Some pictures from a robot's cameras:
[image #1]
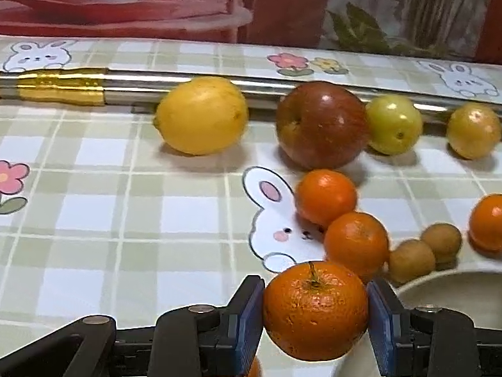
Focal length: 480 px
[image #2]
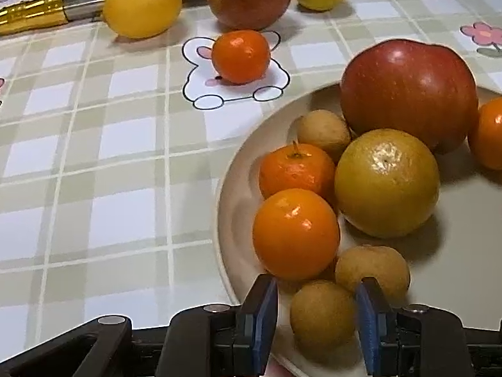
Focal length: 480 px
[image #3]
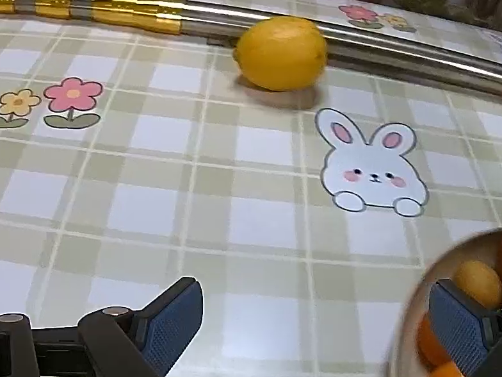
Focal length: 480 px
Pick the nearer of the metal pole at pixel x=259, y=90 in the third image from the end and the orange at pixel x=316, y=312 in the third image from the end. the orange
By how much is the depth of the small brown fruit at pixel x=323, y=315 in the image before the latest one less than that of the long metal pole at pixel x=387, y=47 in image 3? 23.1 cm
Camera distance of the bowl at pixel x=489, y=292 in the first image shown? approximately 25.2 cm
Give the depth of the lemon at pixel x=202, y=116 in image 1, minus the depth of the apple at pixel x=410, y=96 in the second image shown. 9.0 cm
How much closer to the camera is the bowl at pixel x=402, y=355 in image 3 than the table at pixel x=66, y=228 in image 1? 6.5 cm
